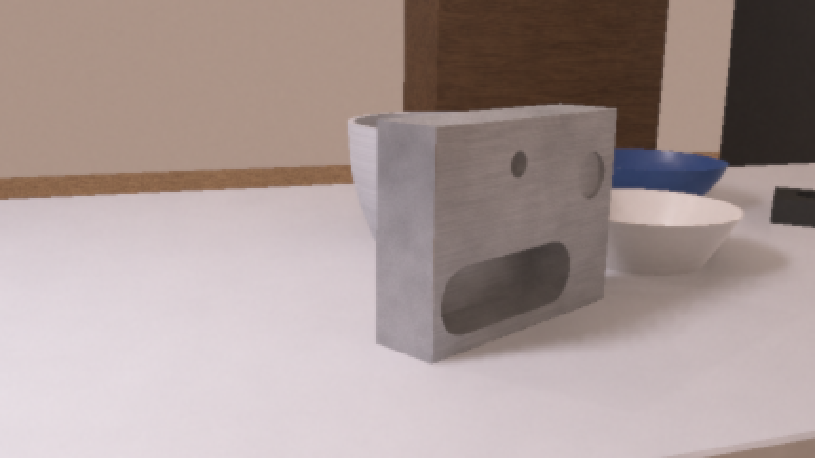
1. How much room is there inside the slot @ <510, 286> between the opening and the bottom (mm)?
Approximately 29 millimetres
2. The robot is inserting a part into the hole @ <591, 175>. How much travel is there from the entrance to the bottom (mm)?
Approximately 3 millimetres
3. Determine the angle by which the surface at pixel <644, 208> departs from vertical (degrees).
Approximately 32 degrees
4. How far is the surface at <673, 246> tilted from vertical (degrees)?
Approximately 32 degrees
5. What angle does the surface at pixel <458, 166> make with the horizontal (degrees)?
Approximately 90 degrees
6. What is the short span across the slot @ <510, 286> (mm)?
Approximately 37 millimetres
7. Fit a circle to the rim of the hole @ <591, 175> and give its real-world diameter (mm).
Approximately 27 millimetres
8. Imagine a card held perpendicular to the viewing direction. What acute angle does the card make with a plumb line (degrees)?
Approximately 13 degrees
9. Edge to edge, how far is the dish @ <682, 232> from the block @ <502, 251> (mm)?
Approximately 38 millimetres
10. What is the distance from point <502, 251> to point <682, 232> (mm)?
Approximately 169 millimetres
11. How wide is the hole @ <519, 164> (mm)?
Approximately 14 millimetres
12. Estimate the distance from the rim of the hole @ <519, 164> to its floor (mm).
Approximately 6 millimetres
